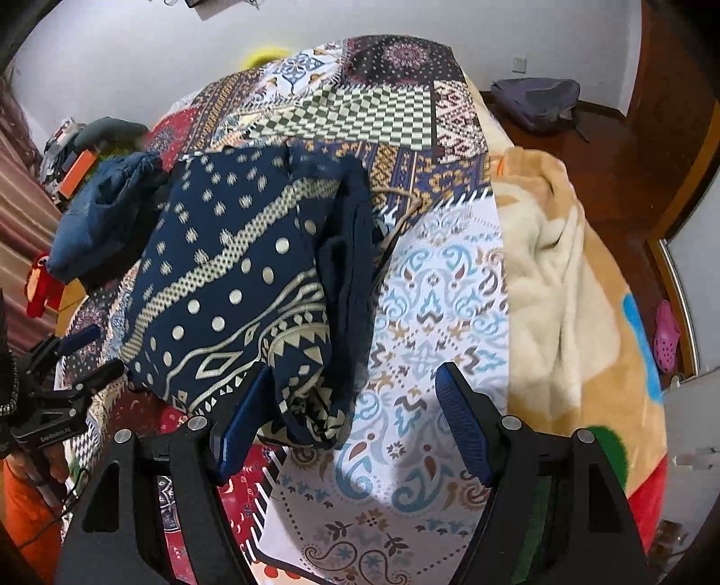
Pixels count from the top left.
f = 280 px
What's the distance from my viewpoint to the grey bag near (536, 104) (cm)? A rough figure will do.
approximately 76 cm
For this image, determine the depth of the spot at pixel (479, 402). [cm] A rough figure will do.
approximately 8 cm
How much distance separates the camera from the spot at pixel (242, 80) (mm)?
approximately 430 mm
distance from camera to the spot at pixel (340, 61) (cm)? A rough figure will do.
approximately 38 cm
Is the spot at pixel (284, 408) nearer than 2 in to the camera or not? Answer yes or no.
no
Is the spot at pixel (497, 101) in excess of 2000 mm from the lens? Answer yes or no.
no
